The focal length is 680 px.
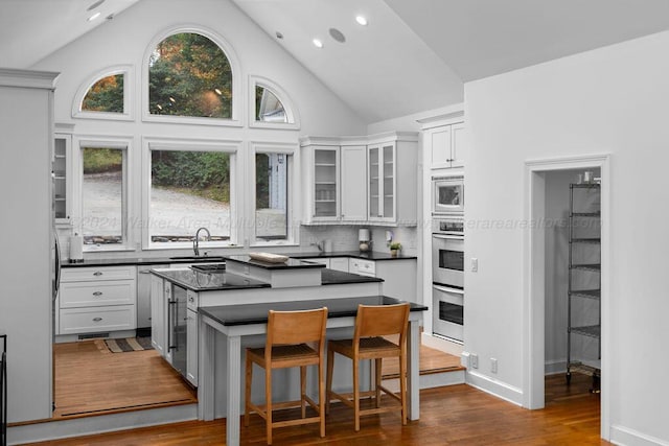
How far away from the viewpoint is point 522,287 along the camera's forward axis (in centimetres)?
568

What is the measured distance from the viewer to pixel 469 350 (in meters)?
6.38

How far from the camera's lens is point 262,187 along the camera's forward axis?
9422mm

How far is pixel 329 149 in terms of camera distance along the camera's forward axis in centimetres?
931

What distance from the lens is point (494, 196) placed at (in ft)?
19.6

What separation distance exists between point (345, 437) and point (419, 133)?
4.60 m

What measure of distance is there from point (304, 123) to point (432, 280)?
3.32m

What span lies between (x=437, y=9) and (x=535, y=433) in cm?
338

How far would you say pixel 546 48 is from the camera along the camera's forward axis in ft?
17.3

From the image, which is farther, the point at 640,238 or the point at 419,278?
the point at 419,278

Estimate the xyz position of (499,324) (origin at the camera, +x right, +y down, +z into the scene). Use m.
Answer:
(1.45, 0.89, 5.97)

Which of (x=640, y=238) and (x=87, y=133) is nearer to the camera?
(x=640, y=238)

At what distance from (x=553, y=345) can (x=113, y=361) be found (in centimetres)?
435

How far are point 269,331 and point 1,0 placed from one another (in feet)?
10.0

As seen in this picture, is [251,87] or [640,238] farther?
[251,87]

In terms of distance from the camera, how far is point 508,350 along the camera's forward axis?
5.86m

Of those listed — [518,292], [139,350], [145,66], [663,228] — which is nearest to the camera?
[663,228]

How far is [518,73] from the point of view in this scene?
568 cm

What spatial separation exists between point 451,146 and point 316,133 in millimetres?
2982

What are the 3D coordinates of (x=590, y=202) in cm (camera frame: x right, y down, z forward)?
(241, -20, 641)

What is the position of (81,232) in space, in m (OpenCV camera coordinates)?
(-3.05, 0.11, 8.19)

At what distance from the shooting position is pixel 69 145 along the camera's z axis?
309 inches

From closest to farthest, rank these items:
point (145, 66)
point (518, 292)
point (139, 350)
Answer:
point (518, 292) < point (139, 350) < point (145, 66)
